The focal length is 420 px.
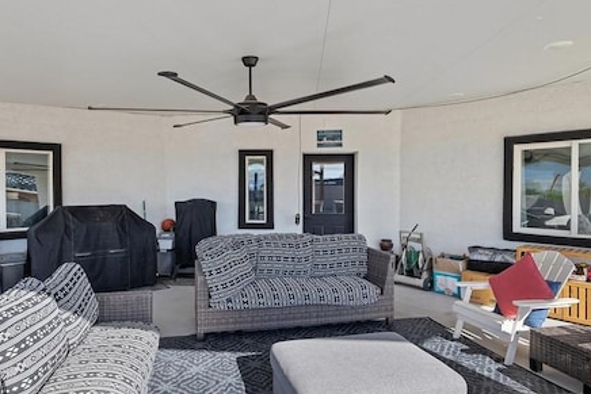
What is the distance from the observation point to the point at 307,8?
9.05 feet

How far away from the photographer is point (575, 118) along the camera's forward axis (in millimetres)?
5226

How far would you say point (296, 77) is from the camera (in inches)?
180

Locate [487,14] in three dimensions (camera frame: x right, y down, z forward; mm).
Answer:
(1322, -1278, 2976)

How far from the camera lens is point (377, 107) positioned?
6424mm

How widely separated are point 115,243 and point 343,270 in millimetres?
3133

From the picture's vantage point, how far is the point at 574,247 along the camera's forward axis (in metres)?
5.28

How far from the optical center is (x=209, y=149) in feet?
23.2

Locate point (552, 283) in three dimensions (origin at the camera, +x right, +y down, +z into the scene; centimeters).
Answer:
(237, 80, 412)

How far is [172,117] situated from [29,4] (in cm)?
438

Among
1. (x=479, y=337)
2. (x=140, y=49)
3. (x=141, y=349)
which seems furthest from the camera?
(x=479, y=337)

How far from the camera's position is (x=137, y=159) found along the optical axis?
677 centimetres

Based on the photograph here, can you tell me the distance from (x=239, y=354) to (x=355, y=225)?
12.7ft

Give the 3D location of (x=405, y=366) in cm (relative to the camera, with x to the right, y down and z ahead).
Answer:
(64, 100, 255)

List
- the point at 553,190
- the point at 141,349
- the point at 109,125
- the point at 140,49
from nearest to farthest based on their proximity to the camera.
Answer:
the point at 141,349
the point at 140,49
the point at 553,190
the point at 109,125

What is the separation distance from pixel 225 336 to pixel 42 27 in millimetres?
3108

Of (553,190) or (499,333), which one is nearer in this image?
(499,333)

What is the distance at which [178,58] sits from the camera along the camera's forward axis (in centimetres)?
376

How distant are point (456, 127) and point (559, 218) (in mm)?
1785

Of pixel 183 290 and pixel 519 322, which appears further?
pixel 183 290

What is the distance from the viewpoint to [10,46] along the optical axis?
3268 mm

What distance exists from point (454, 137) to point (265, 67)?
346 centimetres

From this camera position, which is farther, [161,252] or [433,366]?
[161,252]
